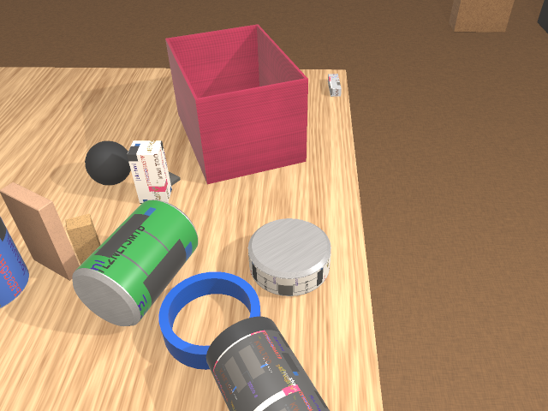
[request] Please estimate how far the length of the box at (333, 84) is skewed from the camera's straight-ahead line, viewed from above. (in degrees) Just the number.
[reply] 1
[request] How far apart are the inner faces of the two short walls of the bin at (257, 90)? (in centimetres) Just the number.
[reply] 18.6
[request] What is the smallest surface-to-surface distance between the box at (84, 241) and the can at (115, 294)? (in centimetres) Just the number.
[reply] 2.7
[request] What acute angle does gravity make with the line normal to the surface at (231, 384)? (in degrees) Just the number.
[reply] 53
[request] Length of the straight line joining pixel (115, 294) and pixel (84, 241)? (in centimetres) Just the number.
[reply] 11.2
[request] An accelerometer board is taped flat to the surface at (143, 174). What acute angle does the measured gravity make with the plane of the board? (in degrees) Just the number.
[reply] 0
